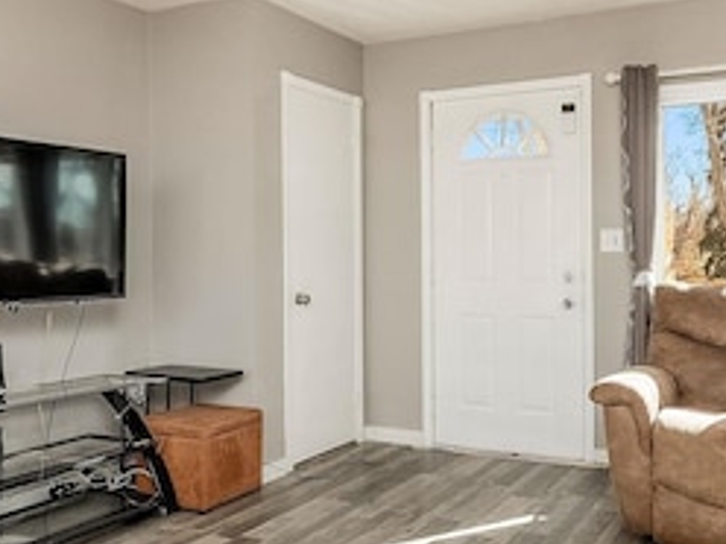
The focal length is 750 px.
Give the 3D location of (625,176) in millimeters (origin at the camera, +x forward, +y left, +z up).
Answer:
(4059, -1515, 544)

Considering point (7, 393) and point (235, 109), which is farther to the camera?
point (235, 109)

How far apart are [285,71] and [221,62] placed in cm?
35

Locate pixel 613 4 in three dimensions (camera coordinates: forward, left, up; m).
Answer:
(4.07, -1.46, 1.55)

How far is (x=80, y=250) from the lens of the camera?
374 centimetres

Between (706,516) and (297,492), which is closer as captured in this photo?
(706,516)

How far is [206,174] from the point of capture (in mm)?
4302

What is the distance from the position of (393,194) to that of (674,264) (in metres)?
1.85

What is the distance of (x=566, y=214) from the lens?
432cm

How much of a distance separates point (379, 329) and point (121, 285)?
1727 mm

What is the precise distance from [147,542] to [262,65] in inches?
96.2

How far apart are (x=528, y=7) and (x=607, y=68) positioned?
0.58m

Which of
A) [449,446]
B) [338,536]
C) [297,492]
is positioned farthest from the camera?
[449,446]

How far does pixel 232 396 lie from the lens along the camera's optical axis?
14.0ft

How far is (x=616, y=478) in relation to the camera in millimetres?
3064

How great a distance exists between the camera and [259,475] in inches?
158

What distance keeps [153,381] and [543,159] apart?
97.5 inches

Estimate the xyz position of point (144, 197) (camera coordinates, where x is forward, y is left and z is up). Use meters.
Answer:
(4.49, 1.19, 0.43)

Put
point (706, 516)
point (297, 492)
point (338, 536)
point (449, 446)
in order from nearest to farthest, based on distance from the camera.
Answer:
1. point (706, 516)
2. point (338, 536)
3. point (297, 492)
4. point (449, 446)

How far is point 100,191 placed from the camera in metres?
3.83

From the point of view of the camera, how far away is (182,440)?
3.72 m

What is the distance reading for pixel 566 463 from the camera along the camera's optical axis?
170 inches

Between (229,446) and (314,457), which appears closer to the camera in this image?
(229,446)
